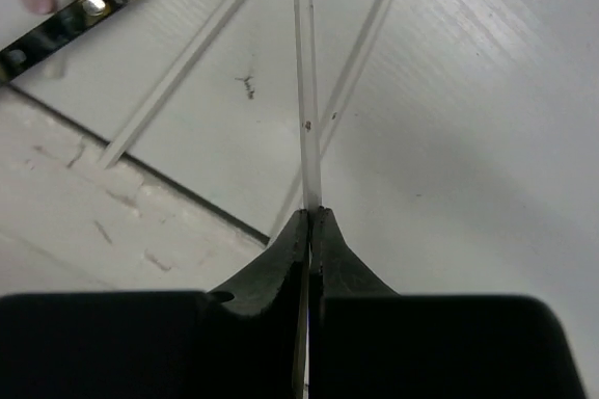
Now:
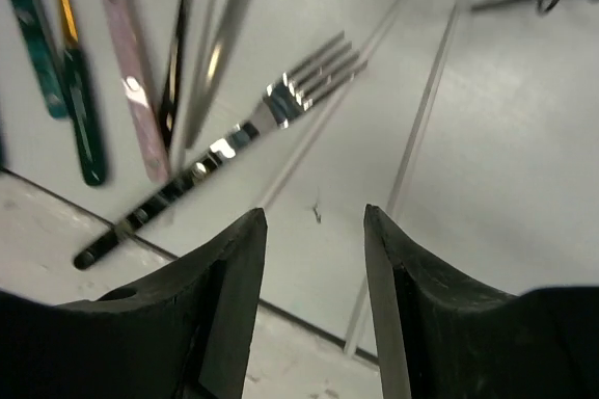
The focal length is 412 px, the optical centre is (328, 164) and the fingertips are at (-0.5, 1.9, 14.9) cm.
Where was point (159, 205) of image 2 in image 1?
[42, 48]
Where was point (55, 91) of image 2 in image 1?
out of view
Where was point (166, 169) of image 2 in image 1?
out of view
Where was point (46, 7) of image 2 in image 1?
out of view
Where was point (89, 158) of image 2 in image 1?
out of view
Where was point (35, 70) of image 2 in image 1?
out of view
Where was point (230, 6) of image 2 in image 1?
out of view
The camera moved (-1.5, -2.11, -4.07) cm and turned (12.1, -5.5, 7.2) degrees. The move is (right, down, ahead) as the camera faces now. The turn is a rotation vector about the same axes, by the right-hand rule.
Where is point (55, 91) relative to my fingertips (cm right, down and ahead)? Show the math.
In image 1: out of view, so can't triangulate
Estimated depth ~ 22.8 cm
Right of the camera ~ -15.4 cm
Down from the camera ~ -4.1 cm
Offset = (right, down, depth) - fingertips = (-15.4, -4.1, 22.8) - (-0.5, 1.9, 14.9) = (-14.9, -6.0, 7.9) cm
Is that point where the fingertips would close? no
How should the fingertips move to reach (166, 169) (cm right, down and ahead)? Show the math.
In image 1: out of view, so can't triangulate
Estimated depth ~ 23.9 cm
Right of the camera = (x - centre x) * depth / focal length = (166 - 328) * 23.9 / 412 = -9.4 cm
Down from the camera = (y - centre y) * depth / focal length = (169 - 164) * 23.9 / 412 = 0.3 cm
Offset = (right, down, depth) - fingertips = (-9.4, 0.3, 23.9) - (-0.5, 1.9, 14.9) = (-8.9, -1.6, 9.0) cm
Is that point where the fingertips would close? no
